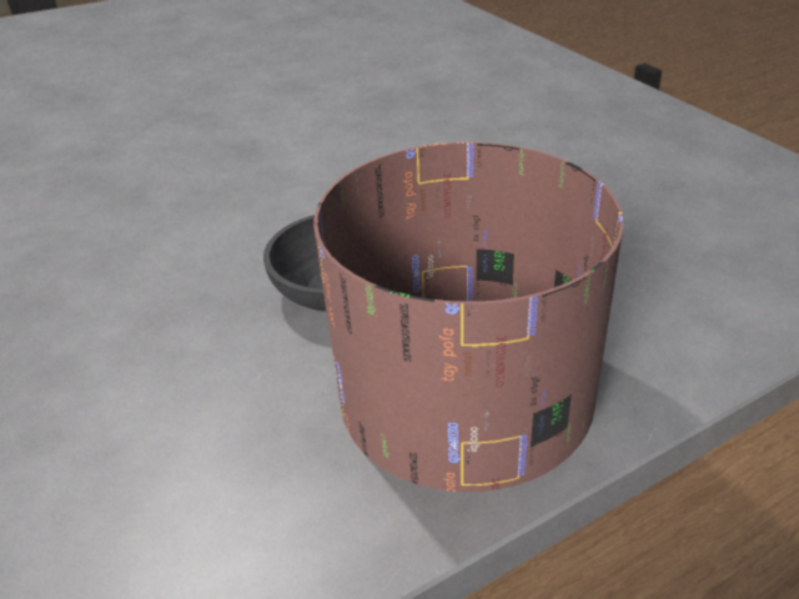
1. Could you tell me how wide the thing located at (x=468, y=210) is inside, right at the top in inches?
6 inches.
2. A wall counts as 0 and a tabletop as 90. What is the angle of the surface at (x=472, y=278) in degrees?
0 degrees.
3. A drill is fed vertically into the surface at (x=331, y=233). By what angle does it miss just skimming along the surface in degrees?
0 degrees.
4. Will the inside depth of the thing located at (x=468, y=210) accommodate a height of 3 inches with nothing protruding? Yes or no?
Yes.
